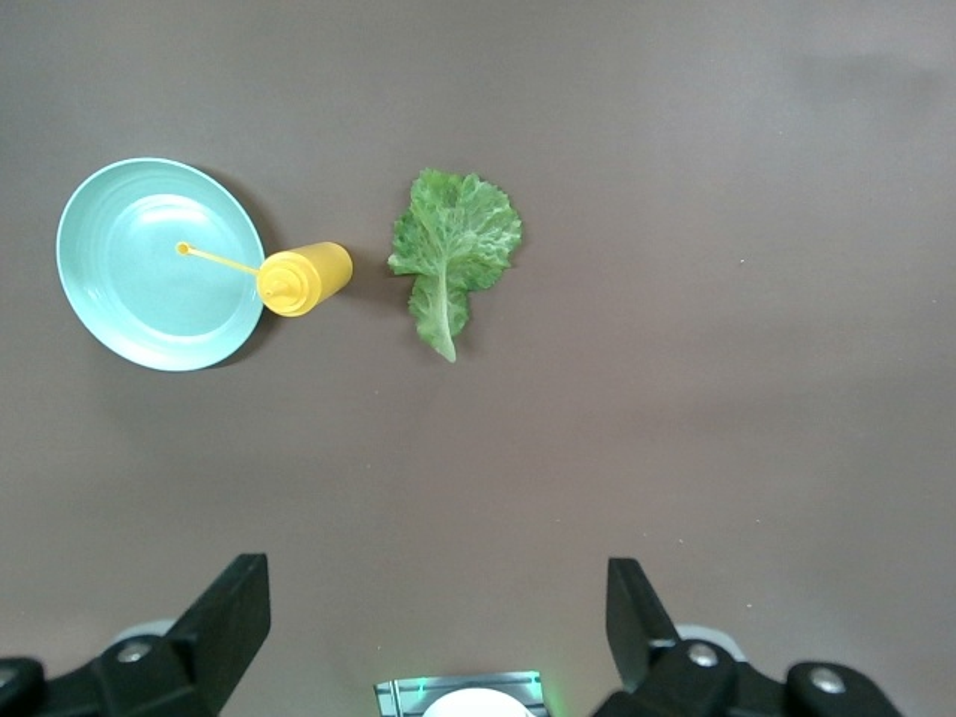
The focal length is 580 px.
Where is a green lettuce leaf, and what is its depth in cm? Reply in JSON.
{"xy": [456, 239], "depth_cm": 53.5}
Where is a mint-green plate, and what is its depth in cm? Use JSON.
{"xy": [174, 312], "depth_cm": 57.0}
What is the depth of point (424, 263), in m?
0.539
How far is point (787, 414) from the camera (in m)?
0.592
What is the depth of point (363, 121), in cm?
52.7
